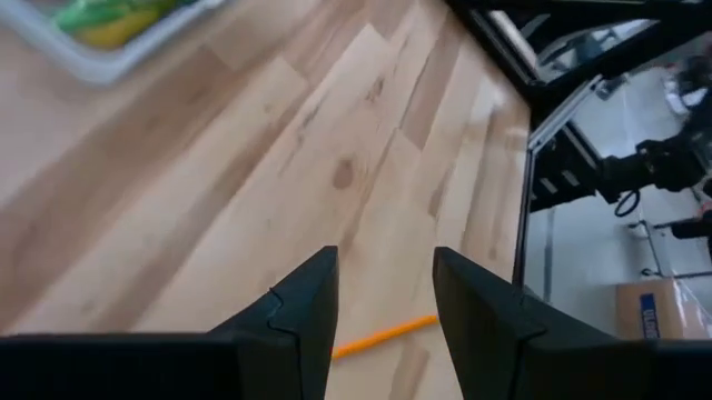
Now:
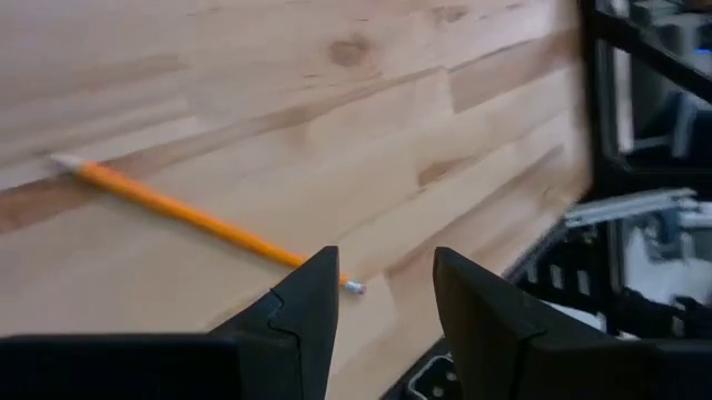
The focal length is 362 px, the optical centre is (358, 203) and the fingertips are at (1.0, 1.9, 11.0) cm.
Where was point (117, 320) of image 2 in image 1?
out of view
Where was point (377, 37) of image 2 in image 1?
[352, 148]
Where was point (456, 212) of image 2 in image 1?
[466, 210]
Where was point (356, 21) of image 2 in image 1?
[335, 149]
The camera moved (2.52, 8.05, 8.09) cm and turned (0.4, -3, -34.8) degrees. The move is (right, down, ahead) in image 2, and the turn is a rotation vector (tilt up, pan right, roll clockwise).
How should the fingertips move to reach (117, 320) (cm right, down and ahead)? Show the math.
In image 1: out of view, so can't triangulate
Estimated depth ≈ 16.7 cm
Right of the camera ≈ -11.3 cm
Down from the camera ≈ 5.5 cm
Offset = (right, down, depth) - fingertips = (-11.3, 5.5, 16.7) - (1.0, 1.9, 11.0) = (-12.3, 3.6, 5.7) cm
Would closing now pinch that exact spot? no
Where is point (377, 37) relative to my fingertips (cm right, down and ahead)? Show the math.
In image 1: (352, 148)
Lens distortion: small
With the camera's turn undone = (352, 148) rotated by (-0.4, 3, 34.8) degrees = (402, 162)
Shift in y = 162 - 37 = 125 px
Pixels from centre = 162 - 203 = -41 px
Depth = (focal length × move down - pixels from centre × move ahead) / shift = (362 × 8.05 - (-41) × 8.09) / 125 = (2914.1 - (-331.69)) / 125 = 3245.79 / 125 = 26.0 cm
Right of the camera = (x - centre x) × depth / focal length = (377 - 358) × 26.0 / 362 = 1.4 cm
Down from the camera = (y - centre y) × depth / focal length = (37 - 203) × 26.0 / 362 = -11.9 cm
Offset = (right, down, depth) - fingertips = (1.4, -11.9, 26.0) - (1.0, 1.9, 11.0) = (0.4, -13.8, 15.0) cm
Would closing now pinch that exact spot? no
